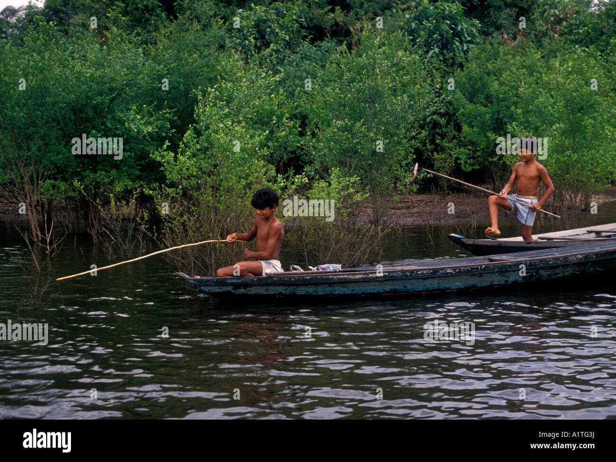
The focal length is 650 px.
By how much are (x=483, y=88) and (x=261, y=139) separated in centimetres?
1659

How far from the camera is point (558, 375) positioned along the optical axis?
7294mm

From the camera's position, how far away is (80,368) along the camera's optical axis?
7706 millimetres

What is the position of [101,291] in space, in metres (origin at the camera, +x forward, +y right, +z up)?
(12.33, -3.90, -1.15)

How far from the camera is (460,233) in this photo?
20713mm

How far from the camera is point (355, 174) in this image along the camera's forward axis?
1915 cm

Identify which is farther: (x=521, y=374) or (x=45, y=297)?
(x=45, y=297)

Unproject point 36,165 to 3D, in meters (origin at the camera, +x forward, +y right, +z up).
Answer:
(19.45, -8.07, 1.97)

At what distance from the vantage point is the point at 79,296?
11.8 m

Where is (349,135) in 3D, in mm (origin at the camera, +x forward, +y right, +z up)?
(19014, 1222, 2797)

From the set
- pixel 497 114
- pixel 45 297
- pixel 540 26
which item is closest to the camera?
pixel 45 297

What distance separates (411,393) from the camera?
267 inches

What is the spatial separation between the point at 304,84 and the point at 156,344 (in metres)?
19.0

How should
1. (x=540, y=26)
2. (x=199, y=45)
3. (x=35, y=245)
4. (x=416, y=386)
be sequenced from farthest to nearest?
(x=540, y=26) > (x=199, y=45) > (x=35, y=245) > (x=416, y=386)

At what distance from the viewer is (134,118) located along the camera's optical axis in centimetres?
1927

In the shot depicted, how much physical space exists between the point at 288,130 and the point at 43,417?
14108 mm

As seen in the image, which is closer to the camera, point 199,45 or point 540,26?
point 199,45

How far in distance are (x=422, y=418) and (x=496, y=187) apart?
72.3 ft

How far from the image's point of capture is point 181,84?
21.2 metres

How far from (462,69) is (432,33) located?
7.05 feet

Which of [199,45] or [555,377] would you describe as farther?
[199,45]

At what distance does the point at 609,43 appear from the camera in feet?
119

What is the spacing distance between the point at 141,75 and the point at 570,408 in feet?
57.1
